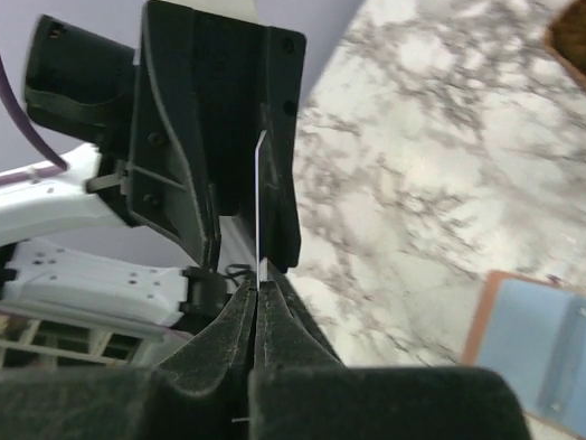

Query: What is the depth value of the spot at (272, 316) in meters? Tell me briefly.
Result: Maybe 0.105m.
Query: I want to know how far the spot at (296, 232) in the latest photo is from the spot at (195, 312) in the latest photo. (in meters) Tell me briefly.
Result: It's about 0.399m.
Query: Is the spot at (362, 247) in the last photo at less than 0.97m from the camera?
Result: yes
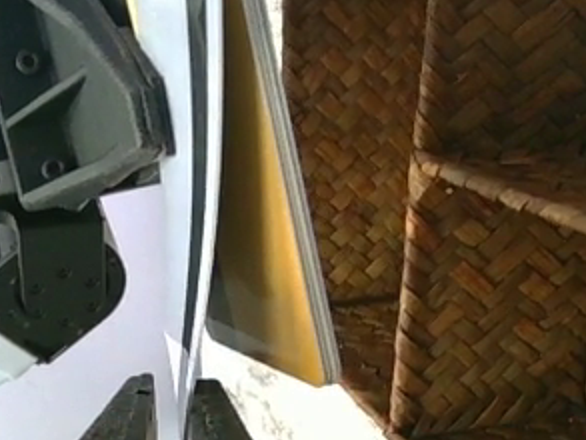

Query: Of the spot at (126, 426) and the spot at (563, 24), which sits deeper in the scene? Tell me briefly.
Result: That's the spot at (563, 24).
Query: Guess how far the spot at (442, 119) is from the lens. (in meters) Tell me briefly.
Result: Around 0.237m.
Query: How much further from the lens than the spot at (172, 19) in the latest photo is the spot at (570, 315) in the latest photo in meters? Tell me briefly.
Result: The spot at (570, 315) in the latest photo sits 0.136m further back.
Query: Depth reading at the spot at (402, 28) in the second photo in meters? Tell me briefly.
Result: Somewhere near 0.345m.
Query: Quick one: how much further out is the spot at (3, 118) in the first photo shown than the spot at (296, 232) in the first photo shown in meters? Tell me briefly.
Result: By about 0.459m.
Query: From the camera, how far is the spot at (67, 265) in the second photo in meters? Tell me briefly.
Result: I'd say 0.317m.
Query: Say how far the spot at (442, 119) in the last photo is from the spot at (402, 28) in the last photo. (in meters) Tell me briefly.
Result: About 0.119m.
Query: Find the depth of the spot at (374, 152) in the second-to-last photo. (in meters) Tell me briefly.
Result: It's roughly 0.583m from the lens.
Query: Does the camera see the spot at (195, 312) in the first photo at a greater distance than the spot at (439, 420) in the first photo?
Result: yes
